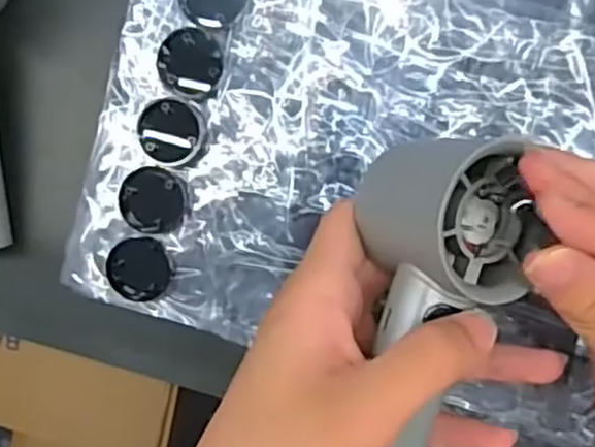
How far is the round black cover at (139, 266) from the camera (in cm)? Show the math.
Opposite edges: (105, 270), (173, 270)
Actual size ≈ 3.2 cm
Size in pixels = 173 - 105 = 68 px
Focal length ≈ 760 px
Depth = focal length * actual size / size in pixels = 760 * 3.2 / 68 = 35.8 cm
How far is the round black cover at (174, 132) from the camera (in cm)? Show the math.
Opposite edges: (170, 97), (171, 166)
Actual size ≈ 3.1 cm
Size in pixels = sqrt((171 - 170)^2 + (166 - 97)^2) = 69 px
Depth = focal length * actual size / size in pixels = 760 * 3.1 / 69 = 34.1 cm
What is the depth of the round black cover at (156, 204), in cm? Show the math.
Opposite edges: (117, 199), (186, 199)
Actual size ≈ 3.2 cm
Size in pixels = 186 - 117 = 69 px
Depth = focal length * actual size / size in pixels = 760 * 3.2 / 69 = 35.2 cm
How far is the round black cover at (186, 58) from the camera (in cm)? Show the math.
Opposite edges: (190, 27), (190, 97)
Actual size ≈ 3.1 cm
Size in pixels = 97 - 27 = 70 px
Depth = focal length * actual size / size in pixels = 760 * 3.1 / 70 = 33.7 cm
